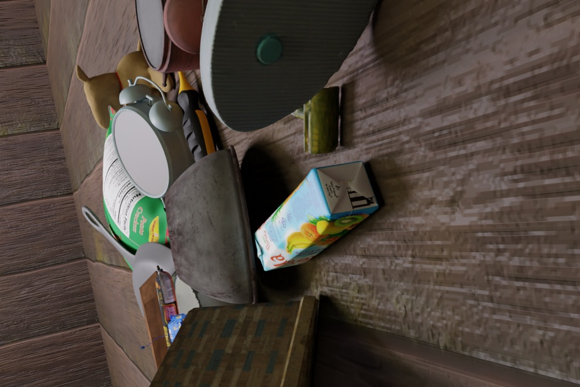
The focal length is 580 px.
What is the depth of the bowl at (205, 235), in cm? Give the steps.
Opposite edges: (209, 154), (236, 304)
True size ≈ 13.8 cm
Size in the image = sqrt((236 - 209)^2 + (304 - 154)^2) = 152 px
Distance = focal length * true size / size in the image = 580 * 13.8 / 152 = 52.7 cm
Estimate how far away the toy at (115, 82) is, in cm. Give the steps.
Opposite edges: (96, 121), (173, 76)
True size ≈ 11.9 cm
Size in the image = sqrt((173 - 96)^2 + (121 - 76)^2) = 89 px
Distance = focal length * true size / size in the image = 580 * 11.9 / 89 = 77.6 cm
